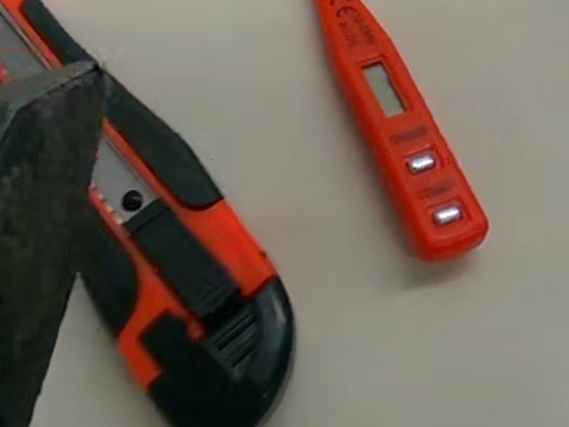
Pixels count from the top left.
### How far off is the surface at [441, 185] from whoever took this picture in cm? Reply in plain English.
18.1 cm, roughly.

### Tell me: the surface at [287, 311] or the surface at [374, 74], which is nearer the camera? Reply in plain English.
The surface at [287, 311], by the look of it.

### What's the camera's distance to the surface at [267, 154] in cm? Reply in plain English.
The camera is 19.6 cm from the surface at [267, 154].

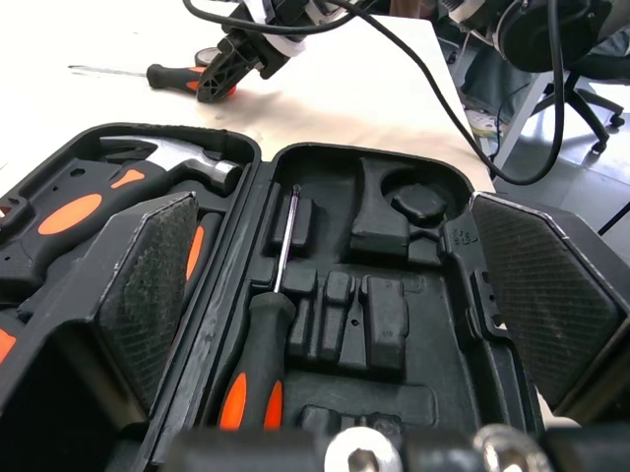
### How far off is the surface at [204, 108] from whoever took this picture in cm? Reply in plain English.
36.7 cm, roughly.

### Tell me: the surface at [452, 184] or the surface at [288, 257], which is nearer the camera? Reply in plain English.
The surface at [288, 257], by the look of it.

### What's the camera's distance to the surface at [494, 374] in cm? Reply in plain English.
The camera is 17.4 cm from the surface at [494, 374].

